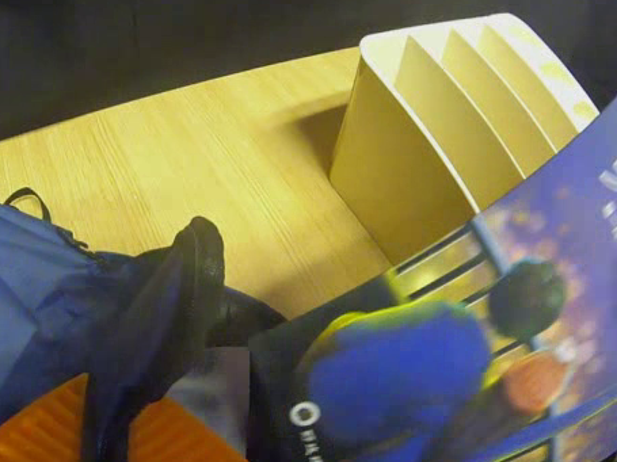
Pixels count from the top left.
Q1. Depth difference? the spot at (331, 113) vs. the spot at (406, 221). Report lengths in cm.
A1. The depth offset of the spot at (331, 113) relative to the spot at (406, 221) is 18.0 centimetres.

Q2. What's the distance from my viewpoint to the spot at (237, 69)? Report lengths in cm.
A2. The camera is separated from the spot at (237, 69) by 60.7 centimetres.

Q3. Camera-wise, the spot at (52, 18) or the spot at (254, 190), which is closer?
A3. Measured from the camera, the closer of the spot at (52, 18) and the spot at (254, 190) is the spot at (52, 18).

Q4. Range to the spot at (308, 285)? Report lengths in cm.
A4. The camera is separated from the spot at (308, 285) by 45.9 centimetres.

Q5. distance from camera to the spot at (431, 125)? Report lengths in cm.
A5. The distance between the lens and the spot at (431, 125) is 48.1 centimetres.

